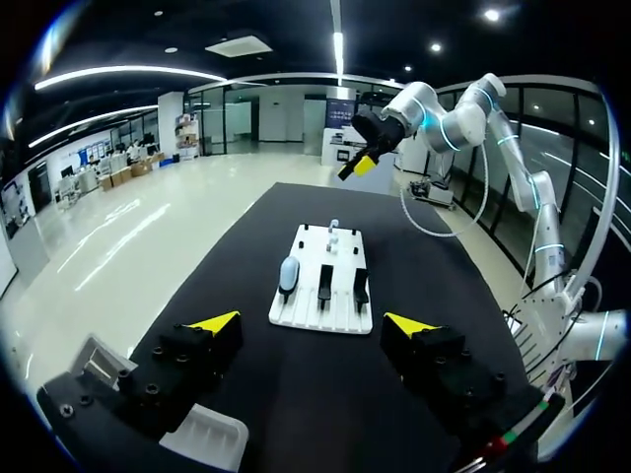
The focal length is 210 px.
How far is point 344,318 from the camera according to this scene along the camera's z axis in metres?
0.299

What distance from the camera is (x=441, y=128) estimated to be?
388 mm

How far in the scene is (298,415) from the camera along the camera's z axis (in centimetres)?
17.1

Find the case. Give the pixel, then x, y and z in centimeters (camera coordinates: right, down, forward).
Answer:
(288, 273), at (-4.6, 5.1, 31.0)

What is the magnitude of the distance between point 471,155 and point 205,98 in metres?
6.549

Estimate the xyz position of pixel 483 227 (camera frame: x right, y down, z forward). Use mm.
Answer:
(2535, -198, 2448)

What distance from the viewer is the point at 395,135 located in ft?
1.277

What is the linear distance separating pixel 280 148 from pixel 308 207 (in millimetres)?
4774

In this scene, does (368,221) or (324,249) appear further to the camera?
(368,221)

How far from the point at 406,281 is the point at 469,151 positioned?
384.4cm

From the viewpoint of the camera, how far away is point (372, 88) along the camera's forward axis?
3949 mm

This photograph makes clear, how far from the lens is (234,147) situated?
4.859 m

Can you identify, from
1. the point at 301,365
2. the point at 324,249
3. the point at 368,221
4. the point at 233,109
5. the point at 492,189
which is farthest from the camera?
the point at 233,109

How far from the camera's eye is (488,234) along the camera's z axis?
2312 millimetres

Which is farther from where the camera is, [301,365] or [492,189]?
[492,189]

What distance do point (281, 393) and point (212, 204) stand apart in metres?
2.634

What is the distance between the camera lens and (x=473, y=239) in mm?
2106

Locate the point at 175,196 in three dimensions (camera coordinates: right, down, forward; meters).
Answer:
(-2.254, -0.683, 2.651)
